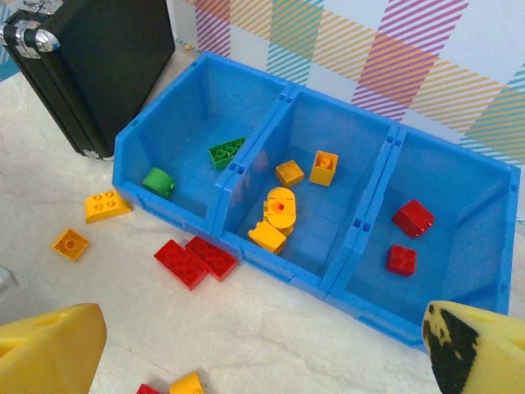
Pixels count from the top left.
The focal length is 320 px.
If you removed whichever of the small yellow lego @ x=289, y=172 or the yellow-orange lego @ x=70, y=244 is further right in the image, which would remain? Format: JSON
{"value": "the yellow-orange lego"}
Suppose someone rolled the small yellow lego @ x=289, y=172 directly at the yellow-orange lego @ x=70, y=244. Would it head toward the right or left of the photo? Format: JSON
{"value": "left"}
